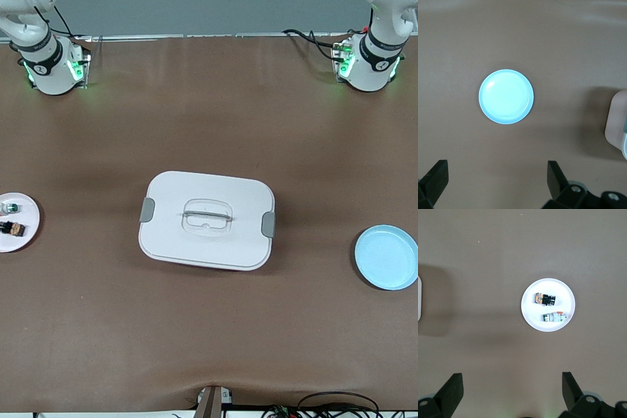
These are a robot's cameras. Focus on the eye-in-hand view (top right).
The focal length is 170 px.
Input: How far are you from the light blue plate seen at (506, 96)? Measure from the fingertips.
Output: 0.43 m
